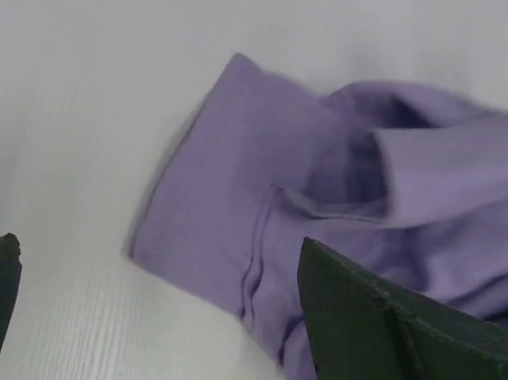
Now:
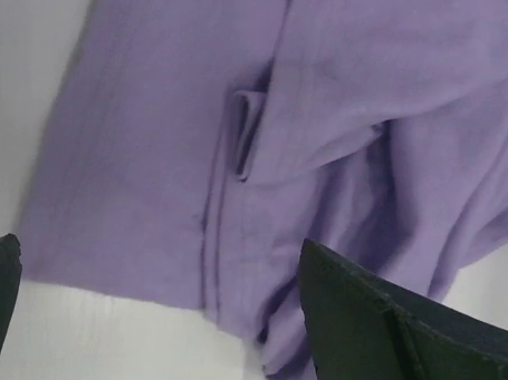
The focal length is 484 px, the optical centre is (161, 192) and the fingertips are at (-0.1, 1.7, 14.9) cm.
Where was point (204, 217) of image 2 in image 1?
[251, 253]
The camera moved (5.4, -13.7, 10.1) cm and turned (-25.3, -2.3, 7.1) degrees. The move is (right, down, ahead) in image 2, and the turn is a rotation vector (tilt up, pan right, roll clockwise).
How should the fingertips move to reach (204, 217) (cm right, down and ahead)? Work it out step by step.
Same point in image 1: (251, 253)
Lens distortion: small
Corrected for the turn = (251, 253) rotated by (25.3, 2.3, -7.1) degrees = (270, 20)
Shift in y = 20 - 217 = -197 px
Pixels from centre = 20 - 192 = -172 px
Depth = (focal length * move down - pixels from centre * move ahead) / shift = (484 * (-13.7) - (-172) * 10.1) / (-197) = (-6630.8 - (-1737.2)) / (-197) = -4893.6 / (-197) = 24.8 cm
Right of the camera = (x - centre x) * depth / focal length = (204 - 161) * 24.8 / 484 = 2.2 cm
Down from the camera = (y - centre y) * depth / focal length = (217 - 192) * 24.8 / 484 = 1.3 cm
From the fingertips = (right, down, depth) - fingertips = (2.2, 1.3, 24.8) - (-0.1, 1.7, 14.9) = (2.3, -0.4, 9.9) cm
If I closed now, would that point be between the fingertips? no
